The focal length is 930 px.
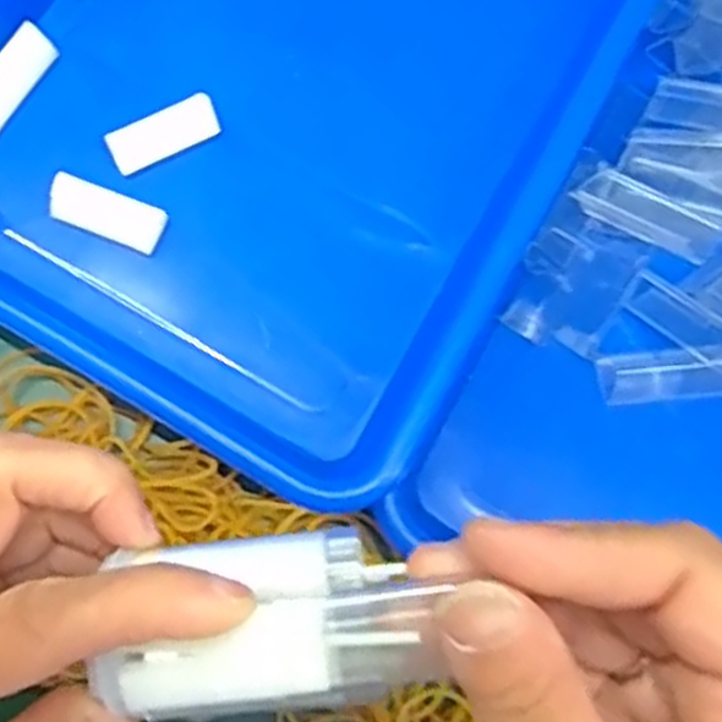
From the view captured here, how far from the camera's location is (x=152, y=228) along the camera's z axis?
0.361 metres

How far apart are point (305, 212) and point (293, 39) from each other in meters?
0.089

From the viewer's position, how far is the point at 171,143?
373 mm

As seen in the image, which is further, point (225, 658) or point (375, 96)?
point (375, 96)

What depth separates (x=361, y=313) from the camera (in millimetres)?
381

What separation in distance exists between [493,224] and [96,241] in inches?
6.38

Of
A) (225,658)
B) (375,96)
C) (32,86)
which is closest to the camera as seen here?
(225,658)

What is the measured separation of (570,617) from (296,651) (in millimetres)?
63

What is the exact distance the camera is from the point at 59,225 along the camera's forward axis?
0.365 m

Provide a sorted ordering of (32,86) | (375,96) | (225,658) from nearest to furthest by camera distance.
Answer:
(225,658) < (32,86) < (375,96)

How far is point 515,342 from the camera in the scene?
0.388m

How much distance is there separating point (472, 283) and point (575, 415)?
67 millimetres

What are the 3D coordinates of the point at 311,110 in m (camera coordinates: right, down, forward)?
(-0.023, -0.115, 0.411)

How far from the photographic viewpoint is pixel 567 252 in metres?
0.387

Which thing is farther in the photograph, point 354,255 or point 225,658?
point 354,255

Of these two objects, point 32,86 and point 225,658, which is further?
point 32,86

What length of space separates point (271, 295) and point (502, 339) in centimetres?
9.6

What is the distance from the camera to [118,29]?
394 millimetres

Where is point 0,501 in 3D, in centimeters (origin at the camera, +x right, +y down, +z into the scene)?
(-8.4, 3.2, 21.1)

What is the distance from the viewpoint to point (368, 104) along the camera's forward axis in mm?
416

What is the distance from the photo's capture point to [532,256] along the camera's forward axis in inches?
15.25

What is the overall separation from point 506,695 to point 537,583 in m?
0.022

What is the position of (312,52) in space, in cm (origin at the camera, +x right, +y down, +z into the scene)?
(-2.3, -14.5, 41.9)
